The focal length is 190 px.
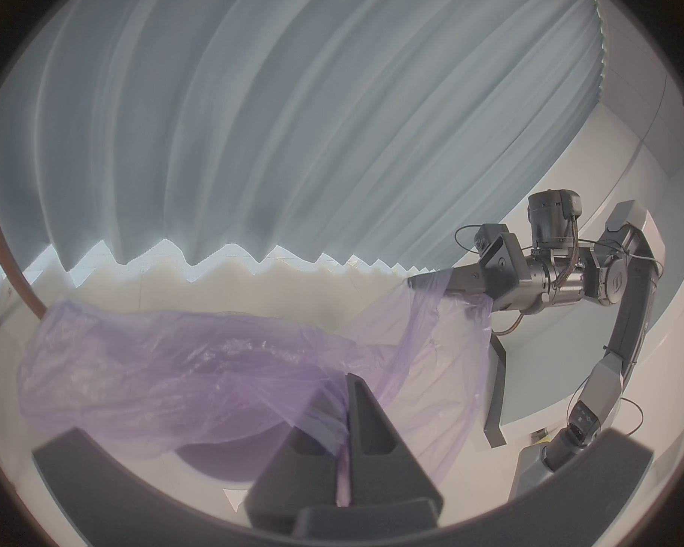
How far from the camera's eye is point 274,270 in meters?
0.687

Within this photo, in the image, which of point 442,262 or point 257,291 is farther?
point 442,262

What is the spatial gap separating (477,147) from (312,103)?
0.718 m

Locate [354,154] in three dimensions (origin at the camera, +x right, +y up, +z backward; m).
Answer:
(0.037, 0.347, -0.517)

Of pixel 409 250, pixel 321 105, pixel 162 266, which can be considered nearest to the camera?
pixel 321 105

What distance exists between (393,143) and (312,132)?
235 millimetres

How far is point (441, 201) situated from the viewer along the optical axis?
871 millimetres

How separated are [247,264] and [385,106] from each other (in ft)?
2.138

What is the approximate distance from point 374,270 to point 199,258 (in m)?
0.867

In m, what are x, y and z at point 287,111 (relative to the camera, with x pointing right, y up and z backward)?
(-0.124, 0.379, -0.363)

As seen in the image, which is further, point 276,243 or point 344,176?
point 276,243

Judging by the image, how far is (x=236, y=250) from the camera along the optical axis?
2.037ft

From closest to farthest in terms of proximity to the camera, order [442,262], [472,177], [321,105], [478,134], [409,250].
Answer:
[321,105], [478,134], [472,177], [409,250], [442,262]

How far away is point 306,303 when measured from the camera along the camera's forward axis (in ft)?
2.208

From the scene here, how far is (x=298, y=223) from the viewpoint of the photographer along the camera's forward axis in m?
0.666

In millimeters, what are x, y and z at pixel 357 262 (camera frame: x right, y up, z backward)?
(85, 59, -1053)

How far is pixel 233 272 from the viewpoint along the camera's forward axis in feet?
1.901

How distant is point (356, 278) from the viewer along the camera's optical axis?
952mm

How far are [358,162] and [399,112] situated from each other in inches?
7.30

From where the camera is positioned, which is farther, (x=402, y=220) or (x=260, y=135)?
(x=402, y=220)

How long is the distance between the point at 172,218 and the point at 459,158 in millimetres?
1032

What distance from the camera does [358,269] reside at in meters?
1.018

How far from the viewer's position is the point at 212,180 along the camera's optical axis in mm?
323
